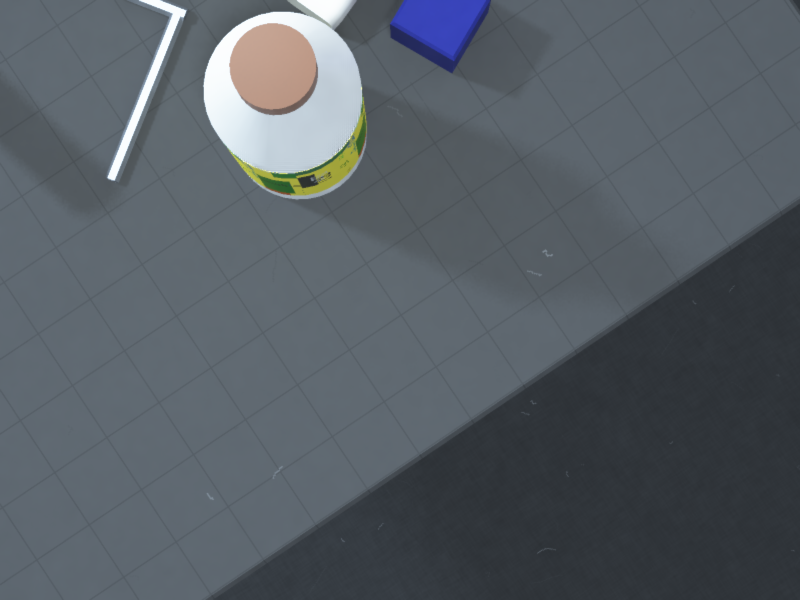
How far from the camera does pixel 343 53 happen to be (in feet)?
2.028

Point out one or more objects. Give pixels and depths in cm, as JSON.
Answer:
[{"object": "bottle", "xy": [288, 104], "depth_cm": 57.6}]

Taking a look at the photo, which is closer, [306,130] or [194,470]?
[306,130]

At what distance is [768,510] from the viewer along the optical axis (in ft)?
4.735

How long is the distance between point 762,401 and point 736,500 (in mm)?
88

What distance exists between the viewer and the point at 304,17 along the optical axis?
62.2 cm

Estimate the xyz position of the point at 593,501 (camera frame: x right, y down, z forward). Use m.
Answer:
(0.167, 0.173, 1.444)

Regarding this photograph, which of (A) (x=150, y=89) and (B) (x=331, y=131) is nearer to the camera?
(B) (x=331, y=131)

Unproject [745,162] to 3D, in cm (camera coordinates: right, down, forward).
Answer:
(15.0, -6.0, 73.1)

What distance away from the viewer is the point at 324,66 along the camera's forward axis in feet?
1.973

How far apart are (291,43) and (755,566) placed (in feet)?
3.222

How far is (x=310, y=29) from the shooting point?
2.011 ft

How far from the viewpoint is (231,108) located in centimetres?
60.5

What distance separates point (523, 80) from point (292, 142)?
0.159m

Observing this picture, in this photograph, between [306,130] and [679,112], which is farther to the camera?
[679,112]

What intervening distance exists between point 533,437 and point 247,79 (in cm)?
90.7

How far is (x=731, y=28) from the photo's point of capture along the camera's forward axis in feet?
2.406

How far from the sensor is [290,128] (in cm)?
60.2
